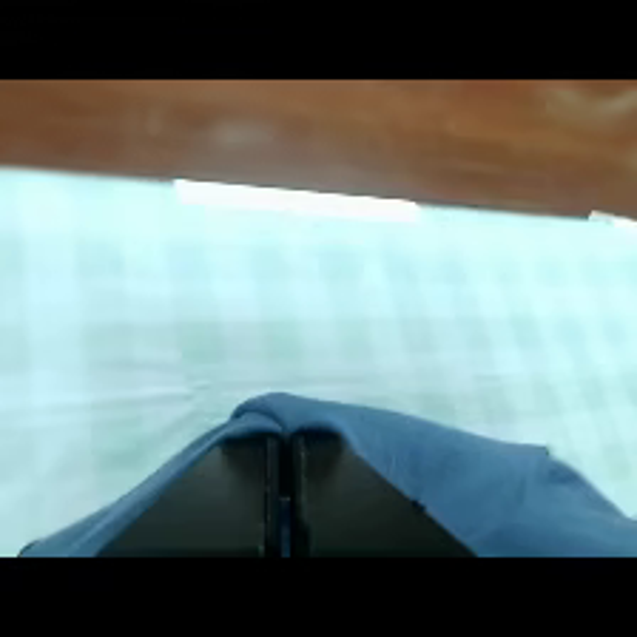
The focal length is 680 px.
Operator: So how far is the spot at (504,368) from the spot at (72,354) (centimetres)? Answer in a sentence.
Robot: The spot at (504,368) and the spot at (72,354) are 44.7 cm apart.
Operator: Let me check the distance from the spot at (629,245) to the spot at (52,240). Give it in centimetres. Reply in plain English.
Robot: Straight-line distance, the spot at (629,245) to the spot at (52,240): 75.8 cm.
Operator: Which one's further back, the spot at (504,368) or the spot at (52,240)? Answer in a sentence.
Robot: In terms of distance to the camera, between the spot at (504,368) and the spot at (52,240) the larger belongs to the spot at (504,368).
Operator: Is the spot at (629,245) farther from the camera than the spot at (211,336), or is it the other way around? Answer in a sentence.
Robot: Comparing how far the spot at (629,245) and the spot at (211,336) are from the camera, the farther is the spot at (629,245).
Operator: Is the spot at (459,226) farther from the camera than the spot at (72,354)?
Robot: yes
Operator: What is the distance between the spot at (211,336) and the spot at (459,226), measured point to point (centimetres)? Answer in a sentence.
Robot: Taking depth into account, the spot at (211,336) and the spot at (459,226) are 35.8 cm apart.
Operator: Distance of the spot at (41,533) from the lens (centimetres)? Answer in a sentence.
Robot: The depth of the spot at (41,533) is 46.3 cm.
